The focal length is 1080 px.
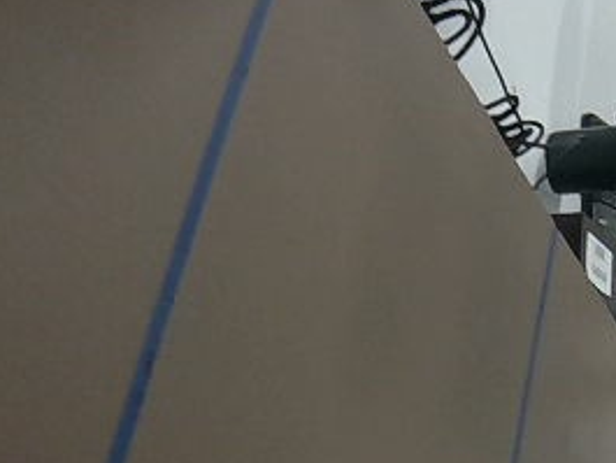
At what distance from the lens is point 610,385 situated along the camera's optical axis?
100.4cm

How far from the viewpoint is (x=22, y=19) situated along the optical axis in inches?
17.26

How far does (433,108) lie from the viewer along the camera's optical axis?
0.723m

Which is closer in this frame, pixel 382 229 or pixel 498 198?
pixel 382 229

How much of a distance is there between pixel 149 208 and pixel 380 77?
8.84 inches

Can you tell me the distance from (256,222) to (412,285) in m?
0.165

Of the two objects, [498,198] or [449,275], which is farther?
[498,198]

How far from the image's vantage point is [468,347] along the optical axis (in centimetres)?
74.8

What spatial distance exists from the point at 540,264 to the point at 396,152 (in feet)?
0.811

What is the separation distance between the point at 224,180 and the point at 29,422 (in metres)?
0.158

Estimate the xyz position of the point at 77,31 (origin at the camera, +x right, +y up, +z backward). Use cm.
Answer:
(-9.1, 8.0, -46.2)

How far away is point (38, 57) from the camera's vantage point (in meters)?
0.444

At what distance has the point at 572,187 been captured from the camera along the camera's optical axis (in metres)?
1.172

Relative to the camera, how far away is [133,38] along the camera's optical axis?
0.488 m

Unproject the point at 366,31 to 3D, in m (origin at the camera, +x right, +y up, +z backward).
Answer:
(0.035, 0.118, -0.652)

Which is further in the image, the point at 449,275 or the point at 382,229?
the point at 449,275

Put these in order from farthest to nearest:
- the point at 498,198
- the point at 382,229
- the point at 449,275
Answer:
the point at 498,198 → the point at 449,275 → the point at 382,229

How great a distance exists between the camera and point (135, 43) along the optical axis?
0.490m

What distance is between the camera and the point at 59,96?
451 mm

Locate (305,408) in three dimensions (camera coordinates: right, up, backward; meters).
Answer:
(-0.001, -0.094, -0.578)

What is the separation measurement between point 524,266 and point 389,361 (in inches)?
9.04

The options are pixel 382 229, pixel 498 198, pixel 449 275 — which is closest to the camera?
pixel 382 229

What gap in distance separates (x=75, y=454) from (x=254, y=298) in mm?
135
